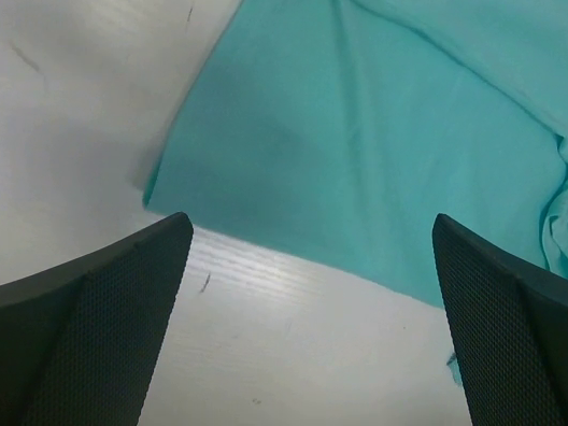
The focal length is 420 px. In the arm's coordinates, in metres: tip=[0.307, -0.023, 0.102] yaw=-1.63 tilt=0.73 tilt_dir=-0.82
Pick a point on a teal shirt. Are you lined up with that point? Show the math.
Teal shirt: at (412, 93)
Going straight down, the gripper lands at: (225, 148)
Offset right in the picture ≈ 0.125 m
Offset up in the picture ≈ 0.016 m
Picture right, in the arm's axes = (cos(yaw), sin(yaw)) = (cos(-1.63), sin(-1.63)) = (-0.059, -0.998)
Picture up, in the arm's axes = (-sin(yaw), cos(yaw)) = (0.998, -0.059)
Move = offset right × picture right + offset up × picture up = 0.125 × (-0.059, -0.998) + 0.016 × (0.998, -0.059) = (0.009, -0.126) m
Goal = tip + move = (0.307, -0.023) + (0.009, -0.126) = (0.316, -0.149) m
Length of the move = √(0.009² + (-0.126)²) = 0.126 m
Lined up (within 0.02 m)? 0.126 ≥ 0.02, so no
